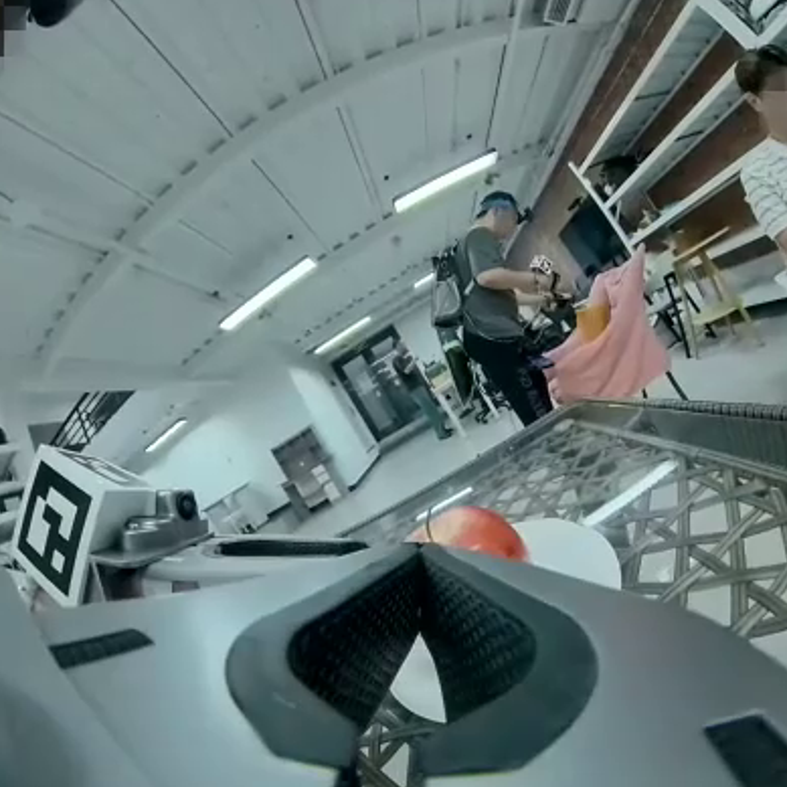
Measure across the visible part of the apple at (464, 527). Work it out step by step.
Actual size ≈ 4.9 cm
Edges: (433, 520), (522, 540)
Size in the image = √((522 - 433)² + (540 - 520)²) = 91 px
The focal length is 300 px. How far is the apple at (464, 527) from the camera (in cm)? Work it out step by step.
Depth = focal length × actual size / size in the image = 300 × 4.9 / 91 = 16.2 cm
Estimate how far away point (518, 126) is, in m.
2.836
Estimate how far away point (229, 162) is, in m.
1.497
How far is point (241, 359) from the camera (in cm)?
446.9
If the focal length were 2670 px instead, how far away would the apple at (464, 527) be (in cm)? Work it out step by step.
Depth = focal length × actual size / size in the image = 2670 × 4.9 / 91 = 143.8 cm
